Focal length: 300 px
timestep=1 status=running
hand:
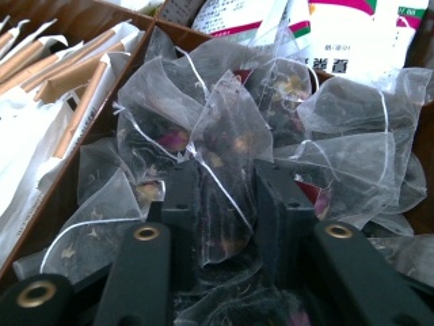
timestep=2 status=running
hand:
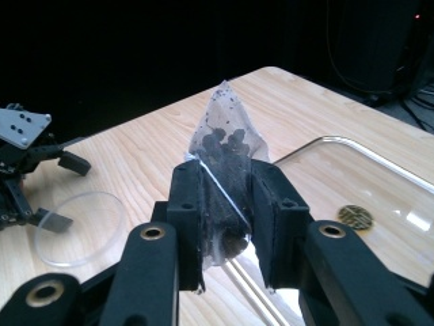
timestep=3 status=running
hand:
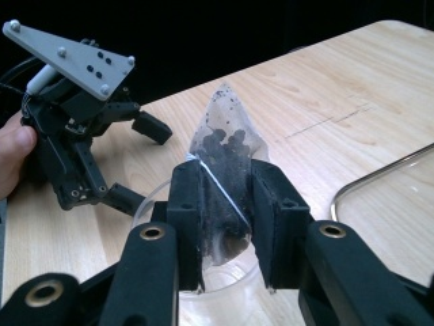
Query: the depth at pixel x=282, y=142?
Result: 31.3 centimeters.
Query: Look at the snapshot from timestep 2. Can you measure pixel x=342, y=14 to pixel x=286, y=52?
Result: 28.3 centimeters.
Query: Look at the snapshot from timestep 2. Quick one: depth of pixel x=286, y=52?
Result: 146.6 centimeters.
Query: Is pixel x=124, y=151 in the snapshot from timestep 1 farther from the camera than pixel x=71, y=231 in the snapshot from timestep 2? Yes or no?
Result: No.
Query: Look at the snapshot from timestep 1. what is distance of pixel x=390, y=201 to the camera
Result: 10.9 centimeters.
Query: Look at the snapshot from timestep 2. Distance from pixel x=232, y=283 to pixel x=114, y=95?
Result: 104.9 centimeters.
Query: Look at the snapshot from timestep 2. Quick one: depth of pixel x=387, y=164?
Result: 38.3 centimeters.
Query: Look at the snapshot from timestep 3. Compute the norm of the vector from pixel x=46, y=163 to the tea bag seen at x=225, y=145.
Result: 17.8 centimeters.
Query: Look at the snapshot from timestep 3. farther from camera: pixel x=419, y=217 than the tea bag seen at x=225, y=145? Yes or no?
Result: Yes.
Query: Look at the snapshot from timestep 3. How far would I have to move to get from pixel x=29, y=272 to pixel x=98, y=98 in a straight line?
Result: 15.6 centimeters.
